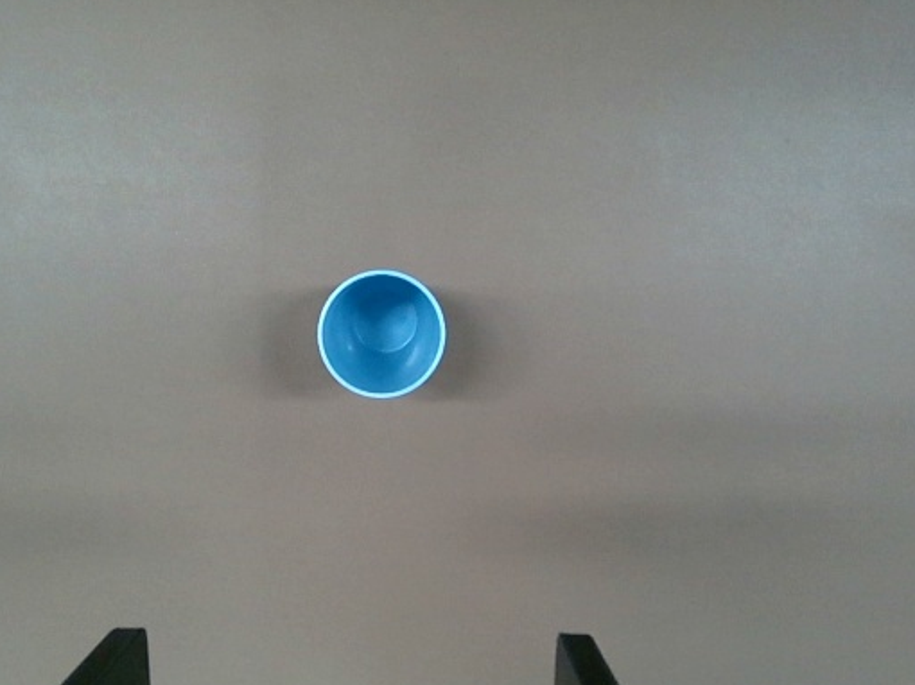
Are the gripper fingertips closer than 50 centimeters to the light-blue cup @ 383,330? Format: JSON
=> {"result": true}
